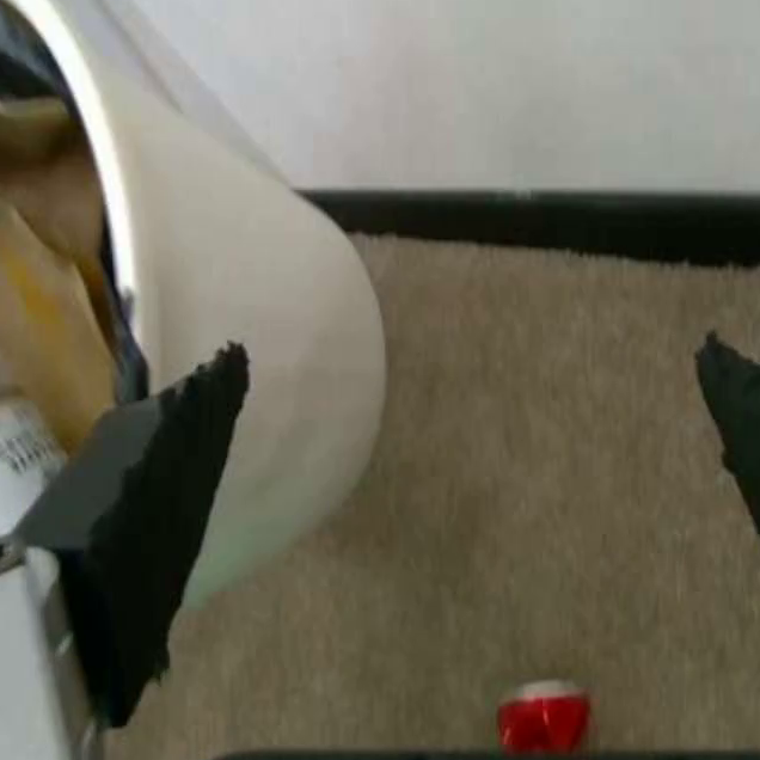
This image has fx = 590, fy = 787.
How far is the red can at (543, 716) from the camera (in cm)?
34.6
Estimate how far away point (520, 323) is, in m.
0.526
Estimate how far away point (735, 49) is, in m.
0.340
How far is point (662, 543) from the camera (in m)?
0.392
